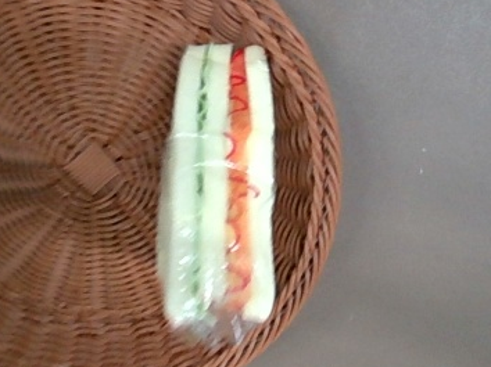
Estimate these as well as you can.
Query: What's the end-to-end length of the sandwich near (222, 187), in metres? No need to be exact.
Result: End to end, the sandwich near (222, 187) spans about 0.15 metres.
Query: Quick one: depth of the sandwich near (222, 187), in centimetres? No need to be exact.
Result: The z-distance from the camera to the sandwich near (222, 187) is 25 centimetres.
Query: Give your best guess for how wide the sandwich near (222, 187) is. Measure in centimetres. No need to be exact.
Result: For the sandwich near (222, 187), the width is 6 centimetres.
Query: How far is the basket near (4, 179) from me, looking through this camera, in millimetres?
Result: Looking through the camera, the basket near (4, 179) is about 343 millimetres away.
